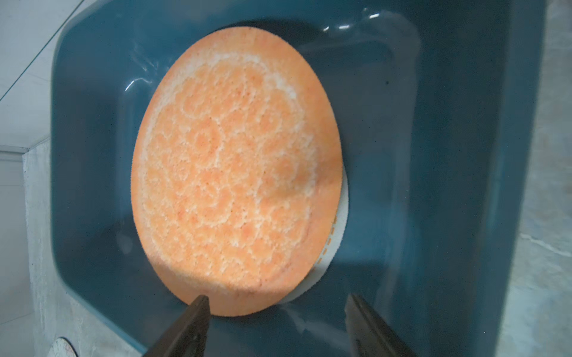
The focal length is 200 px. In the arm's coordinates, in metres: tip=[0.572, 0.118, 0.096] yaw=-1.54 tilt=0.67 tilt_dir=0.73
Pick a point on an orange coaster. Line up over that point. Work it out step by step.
Orange coaster: at (236, 173)
Spot straight below the gripper: (310, 269)
Offset right in the picture ≈ -0.056 m
Offset up in the picture ≈ 0.061 m
Picture right, in the arm's axes = (cos(yaw), sin(yaw)) = (cos(-1.54), sin(-1.54)) = (0.031, -1.000)
Picture up, in the arm's axes = (-sin(yaw), cos(yaw)) = (1.000, 0.031)
Move = offset right × picture right + offset up × picture up = -0.056 × (0.031, -1.000) + 0.061 × (1.000, 0.031) = (0.059, 0.058) m
Goal = tip + move = (0.572, 0.118) + (0.059, 0.058) = (0.631, 0.176) m
Length of the move = √(0.059² + 0.058²) = 0.083 m
Lined up already (within 0.02 m)? 0.083 ≥ 0.02, so no
